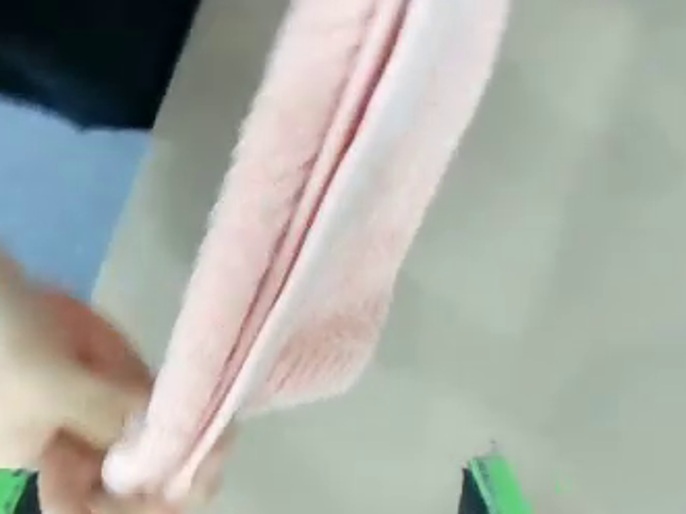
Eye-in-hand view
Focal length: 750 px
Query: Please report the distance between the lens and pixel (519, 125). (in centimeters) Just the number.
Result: 60.3
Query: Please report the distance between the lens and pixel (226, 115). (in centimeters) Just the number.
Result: 66.2
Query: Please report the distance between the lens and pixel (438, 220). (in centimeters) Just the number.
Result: 61.9
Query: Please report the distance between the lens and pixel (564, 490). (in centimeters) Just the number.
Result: 59.6
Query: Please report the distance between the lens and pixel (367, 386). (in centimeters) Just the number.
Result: 63.5
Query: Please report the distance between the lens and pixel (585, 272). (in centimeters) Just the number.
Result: 59.3
